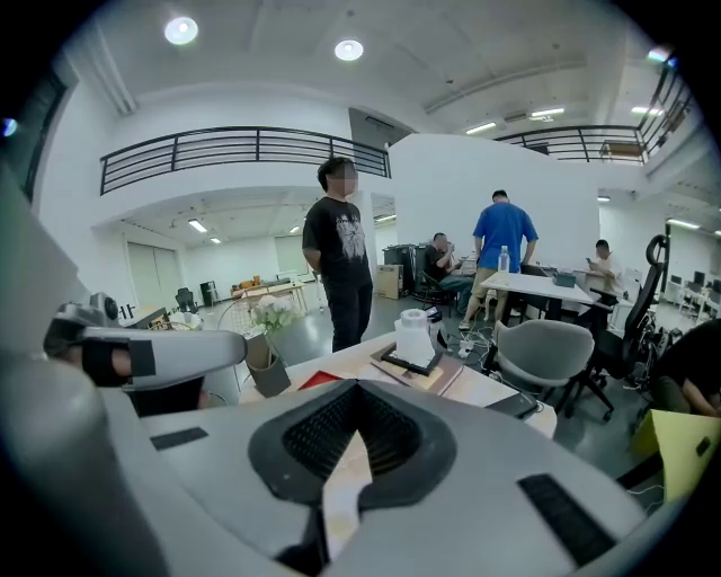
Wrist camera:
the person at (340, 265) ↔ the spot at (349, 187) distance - 1.6 feet
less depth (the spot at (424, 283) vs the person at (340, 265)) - the person at (340, 265)
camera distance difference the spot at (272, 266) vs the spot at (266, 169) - 9.1 feet
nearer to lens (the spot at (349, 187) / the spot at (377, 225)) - the spot at (349, 187)
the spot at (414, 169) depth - 9.9 feet
